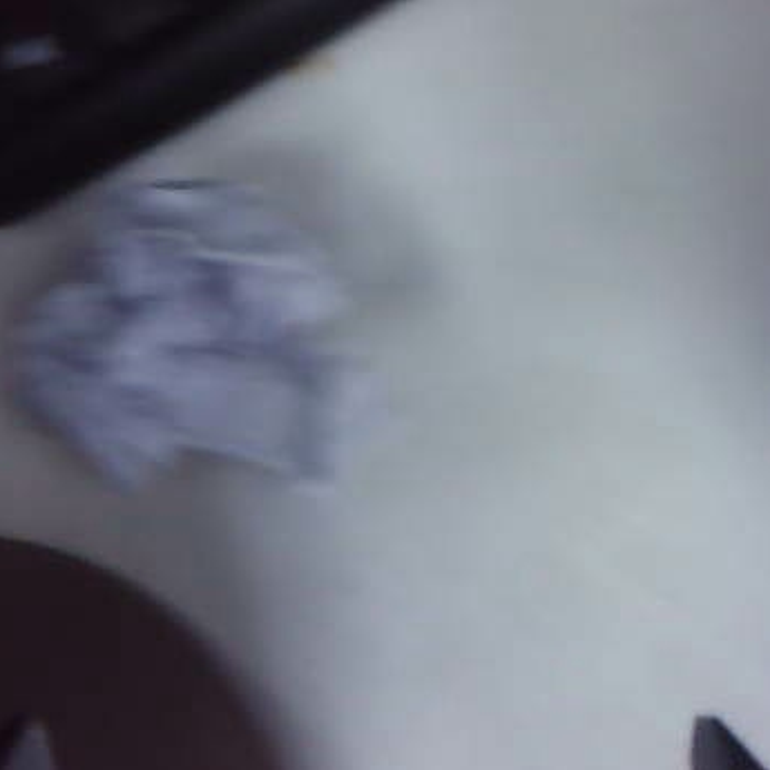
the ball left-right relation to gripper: Left
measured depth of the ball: 20.5 cm
